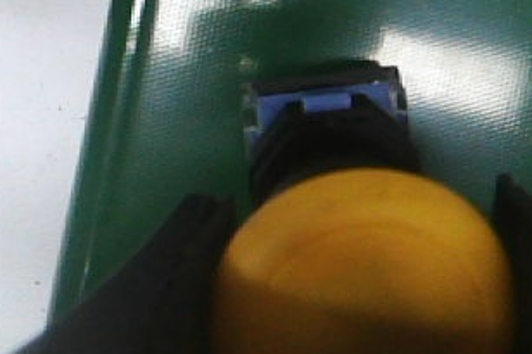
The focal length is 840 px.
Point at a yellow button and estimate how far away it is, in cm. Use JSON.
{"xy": [363, 320], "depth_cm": 10.2}
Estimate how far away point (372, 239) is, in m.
0.104
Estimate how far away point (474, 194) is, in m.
0.185
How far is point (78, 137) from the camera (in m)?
0.247
